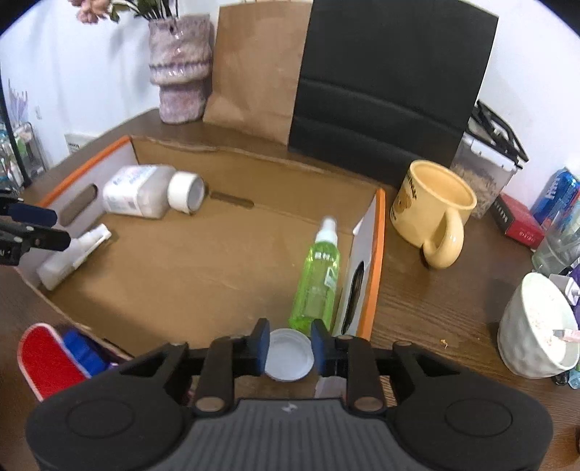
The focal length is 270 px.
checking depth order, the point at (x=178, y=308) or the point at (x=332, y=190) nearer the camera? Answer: The point at (x=178, y=308)
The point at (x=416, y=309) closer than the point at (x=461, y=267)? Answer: Yes
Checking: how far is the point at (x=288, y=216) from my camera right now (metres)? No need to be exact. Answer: Approx. 0.31 metres
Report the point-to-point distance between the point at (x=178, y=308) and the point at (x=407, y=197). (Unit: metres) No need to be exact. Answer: Approx. 0.27 metres
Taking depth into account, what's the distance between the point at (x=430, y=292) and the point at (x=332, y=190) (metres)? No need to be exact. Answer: Approx. 0.15 metres
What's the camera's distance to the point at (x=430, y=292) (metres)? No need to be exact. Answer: Approx. 0.26 metres
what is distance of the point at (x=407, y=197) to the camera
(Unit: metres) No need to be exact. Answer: Approx. 0.29 metres
